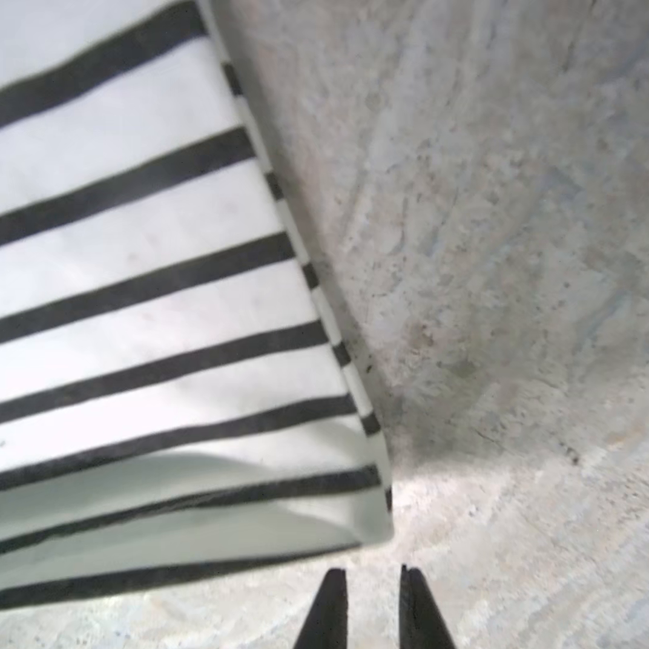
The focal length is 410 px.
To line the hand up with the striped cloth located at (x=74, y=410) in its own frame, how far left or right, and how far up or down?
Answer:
71 millimetres left, 33 millimetres up
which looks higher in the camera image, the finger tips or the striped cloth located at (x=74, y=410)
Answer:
the striped cloth located at (x=74, y=410)
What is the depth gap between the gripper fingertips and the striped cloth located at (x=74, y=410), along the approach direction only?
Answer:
21 millimetres
